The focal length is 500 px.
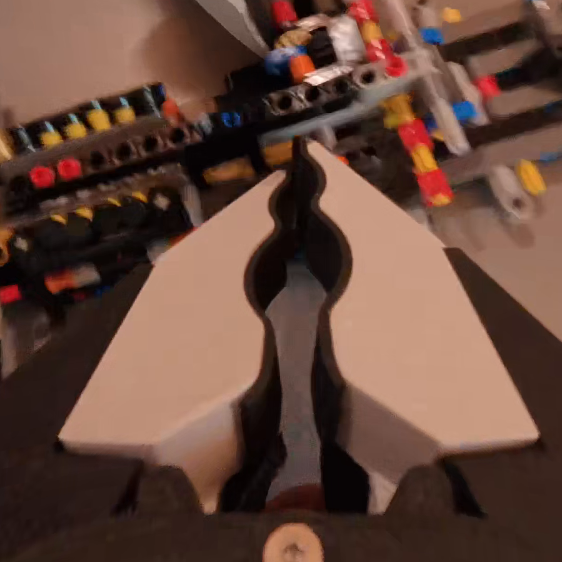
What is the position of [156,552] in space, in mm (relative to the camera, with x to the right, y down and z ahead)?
(-12, 26, 55)

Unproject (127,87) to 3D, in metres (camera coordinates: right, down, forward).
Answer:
(-0.058, -0.075, 0.185)

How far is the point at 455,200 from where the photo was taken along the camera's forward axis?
6.26 inches

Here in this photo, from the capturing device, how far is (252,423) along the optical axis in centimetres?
7.6

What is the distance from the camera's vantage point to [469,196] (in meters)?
0.159

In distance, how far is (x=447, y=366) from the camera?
0.076 meters

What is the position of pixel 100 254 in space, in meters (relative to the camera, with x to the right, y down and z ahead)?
(-0.055, -0.010, 0.156)

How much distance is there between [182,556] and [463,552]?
28mm

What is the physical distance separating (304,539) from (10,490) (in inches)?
1.36

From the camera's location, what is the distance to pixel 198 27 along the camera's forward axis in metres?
0.185

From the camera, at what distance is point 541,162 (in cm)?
15.5

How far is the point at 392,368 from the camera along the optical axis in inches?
2.98

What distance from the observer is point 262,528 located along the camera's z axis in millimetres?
56

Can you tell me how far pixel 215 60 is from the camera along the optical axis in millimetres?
181
